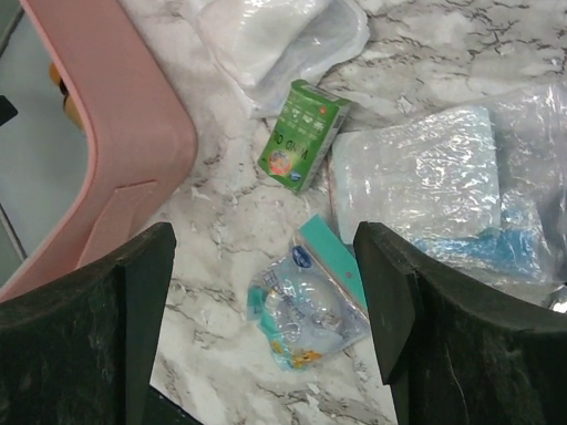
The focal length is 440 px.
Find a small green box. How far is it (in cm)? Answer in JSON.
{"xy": [311, 118], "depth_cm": 24.4}
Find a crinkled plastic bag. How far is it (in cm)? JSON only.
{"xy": [275, 20], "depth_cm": 24.4}
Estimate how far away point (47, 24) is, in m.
0.249
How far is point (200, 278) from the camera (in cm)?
32.2
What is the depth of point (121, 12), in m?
0.319
